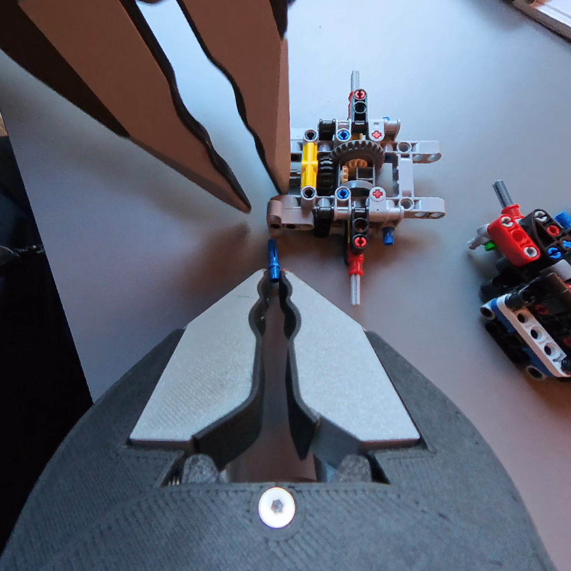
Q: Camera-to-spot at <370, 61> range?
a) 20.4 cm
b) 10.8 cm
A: a
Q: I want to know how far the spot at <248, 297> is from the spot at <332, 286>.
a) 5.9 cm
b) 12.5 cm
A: a
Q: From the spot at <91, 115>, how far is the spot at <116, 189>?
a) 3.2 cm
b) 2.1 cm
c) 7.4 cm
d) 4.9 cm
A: c
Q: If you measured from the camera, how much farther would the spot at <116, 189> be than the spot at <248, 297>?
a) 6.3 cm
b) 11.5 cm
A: a
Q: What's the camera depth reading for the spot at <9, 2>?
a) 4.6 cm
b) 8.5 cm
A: b
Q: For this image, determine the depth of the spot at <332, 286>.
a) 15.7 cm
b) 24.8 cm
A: a
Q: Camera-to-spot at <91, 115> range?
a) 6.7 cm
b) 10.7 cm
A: b
